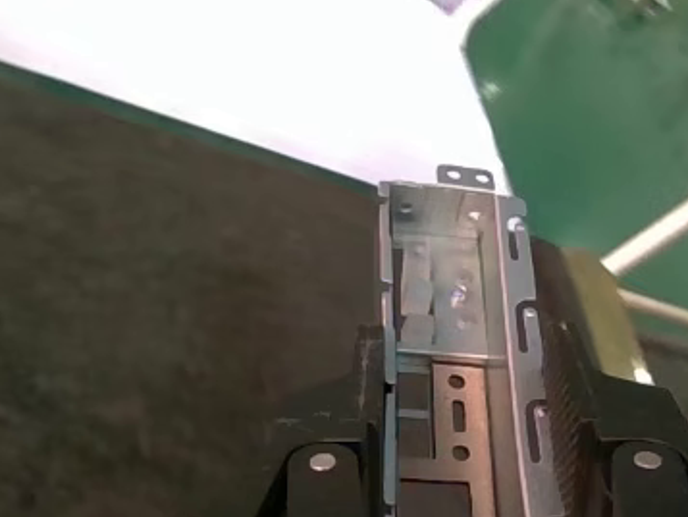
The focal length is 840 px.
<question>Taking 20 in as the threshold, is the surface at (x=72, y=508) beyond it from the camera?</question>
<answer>no</answer>
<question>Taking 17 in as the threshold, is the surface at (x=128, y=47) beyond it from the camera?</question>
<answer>yes</answer>
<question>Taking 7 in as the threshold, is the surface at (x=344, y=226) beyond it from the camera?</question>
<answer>yes</answer>
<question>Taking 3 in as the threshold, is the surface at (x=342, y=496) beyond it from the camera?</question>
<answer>yes</answer>
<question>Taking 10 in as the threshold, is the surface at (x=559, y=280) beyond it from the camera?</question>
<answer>yes</answer>
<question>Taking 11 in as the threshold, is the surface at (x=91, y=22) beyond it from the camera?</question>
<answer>yes</answer>
